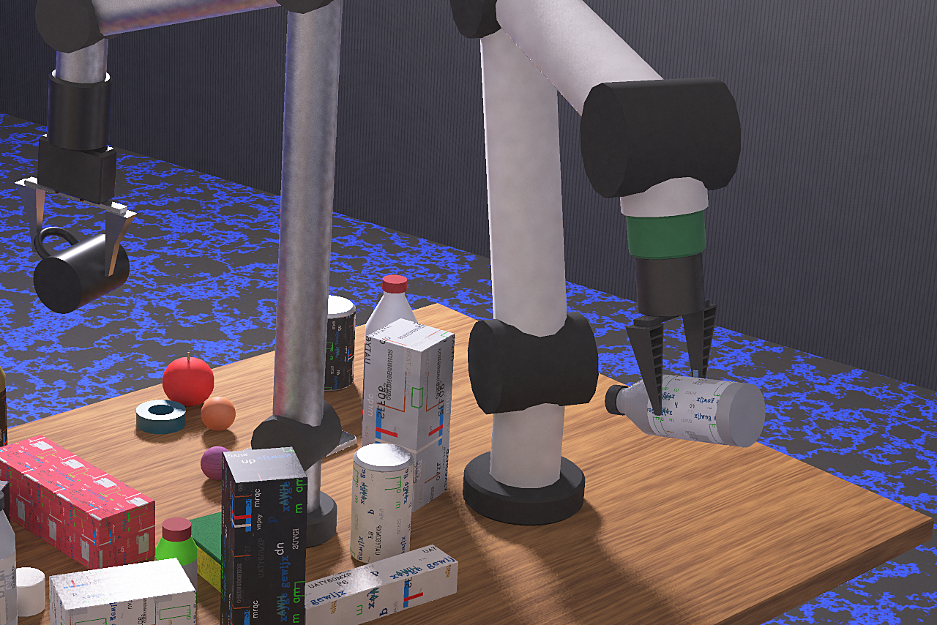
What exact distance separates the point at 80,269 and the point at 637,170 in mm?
706

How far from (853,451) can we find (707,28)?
3.588 ft

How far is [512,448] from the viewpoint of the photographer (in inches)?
94.22

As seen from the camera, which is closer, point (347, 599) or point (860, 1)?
point (347, 599)

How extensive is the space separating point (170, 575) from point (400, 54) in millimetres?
3563

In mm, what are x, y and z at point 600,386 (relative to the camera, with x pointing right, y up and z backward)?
(176, -99, -2782)

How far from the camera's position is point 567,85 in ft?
6.89

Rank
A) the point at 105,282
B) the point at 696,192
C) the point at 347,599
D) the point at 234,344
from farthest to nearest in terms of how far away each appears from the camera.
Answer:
1. the point at 234,344
2. the point at 105,282
3. the point at 347,599
4. the point at 696,192

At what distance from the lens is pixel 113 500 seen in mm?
2251

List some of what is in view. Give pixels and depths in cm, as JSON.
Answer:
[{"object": "box", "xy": [77, 505], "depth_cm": 223.7}, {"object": "ball", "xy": [213, 462], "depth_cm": 244.0}]

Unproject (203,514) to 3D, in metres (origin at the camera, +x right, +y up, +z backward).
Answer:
(-0.302, -0.230, -2.379)

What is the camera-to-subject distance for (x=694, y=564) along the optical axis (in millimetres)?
2329

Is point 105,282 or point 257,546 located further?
point 105,282

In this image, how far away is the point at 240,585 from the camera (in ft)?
6.66

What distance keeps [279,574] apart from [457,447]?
0.58 metres

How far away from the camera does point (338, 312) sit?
2.68 meters

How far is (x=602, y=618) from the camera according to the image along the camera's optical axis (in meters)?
2.21

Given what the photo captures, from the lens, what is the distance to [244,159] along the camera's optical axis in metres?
5.95
